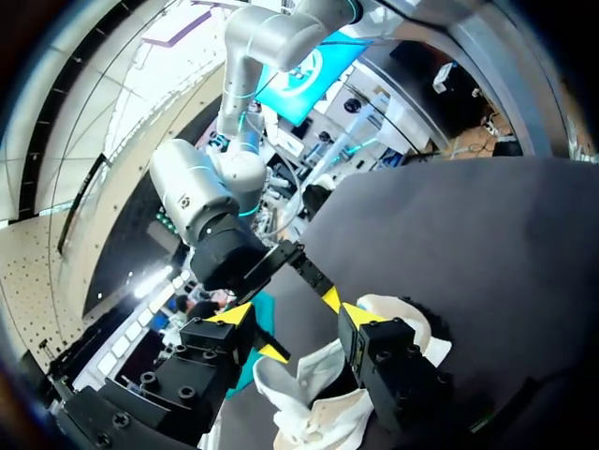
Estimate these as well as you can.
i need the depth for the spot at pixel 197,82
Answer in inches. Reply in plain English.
That's 145.5 in.
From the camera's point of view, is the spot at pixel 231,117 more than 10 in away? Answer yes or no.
Yes
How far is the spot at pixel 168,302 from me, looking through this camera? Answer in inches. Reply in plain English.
Estimated at 184.8 in.
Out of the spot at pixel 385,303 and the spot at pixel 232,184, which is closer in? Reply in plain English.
The spot at pixel 385,303, by the look of it.
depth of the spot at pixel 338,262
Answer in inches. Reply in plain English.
Looks like 20.6 in.
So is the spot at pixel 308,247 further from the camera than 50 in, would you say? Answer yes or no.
No
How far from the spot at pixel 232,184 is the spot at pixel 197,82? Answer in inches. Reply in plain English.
I'd say 226.7 in.
